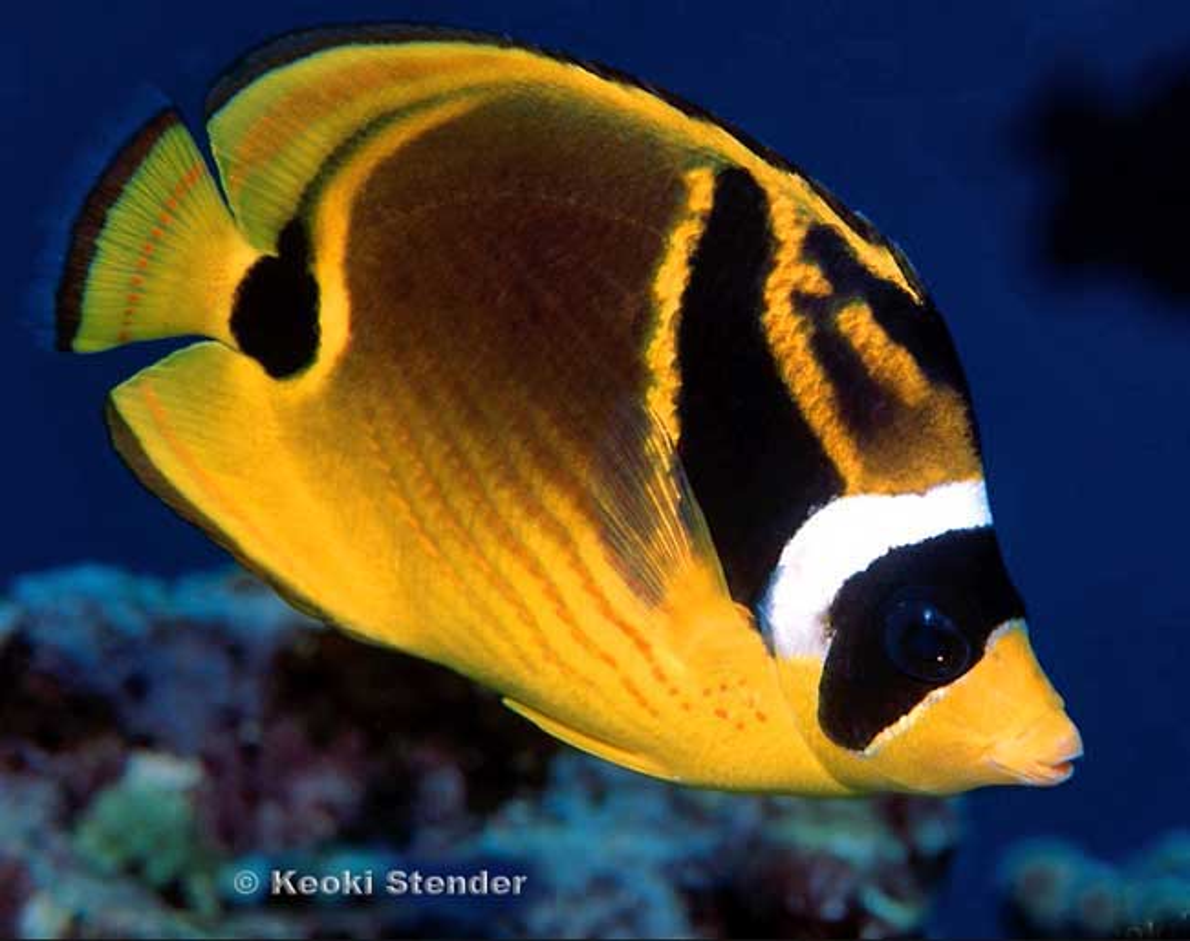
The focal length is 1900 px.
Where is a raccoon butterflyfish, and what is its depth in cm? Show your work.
Position in the image: (570, 416)
Opposite edges: (130, 145), (1075, 731)
Size in the image = sqrt((1075 - 130)^2 + (731 - 145)^2) = 1112 px
Real size ≈ 16.8 cm
Distance = focal length * real size / size in the image = 1900 * 16.8 / 1112 = 28.7 cm
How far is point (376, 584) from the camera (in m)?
0.30
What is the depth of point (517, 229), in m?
0.29
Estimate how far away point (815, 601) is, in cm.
28.0
